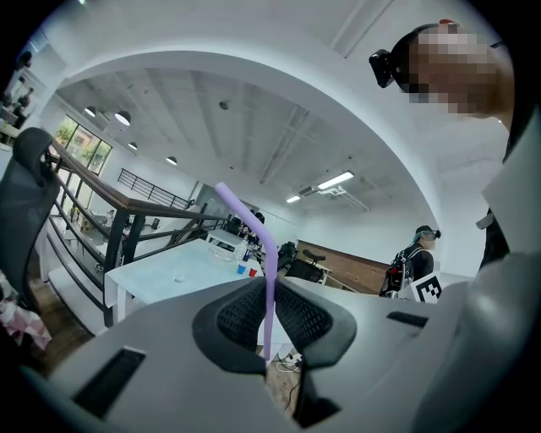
Now find how far the spot at x=156, y=260 is from the spot at x=268, y=133. Measure in feet. No need to be exact.
12
Please identify which of the spot at x=193, y=179 and the spot at x=268, y=133 is nearest the camera.
spot at x=268, y=133
is the camera less than 9 feet away from the spot at x=180, y=123
no
Is the spot at x=156, y=260 nearer to the camera than the spot at x=355, y=223, or the other way round?
spot at x=156, y=260
Measure the spot at x=355, y=223 to the spot at x=317, y=247, straight line. Measure in feet. No need to be exact.
6
Depth to the spot at x=317, y=247, please. Measure in feet. No need to be exact.
17
How far off is the spot at x=330, y=163 from the spot at x=193, y=179, in feet? No need to be exact.
19
Find the distance between the spot at x=330, y=163 and the camera. Measure in feet. No need to be exact.
11
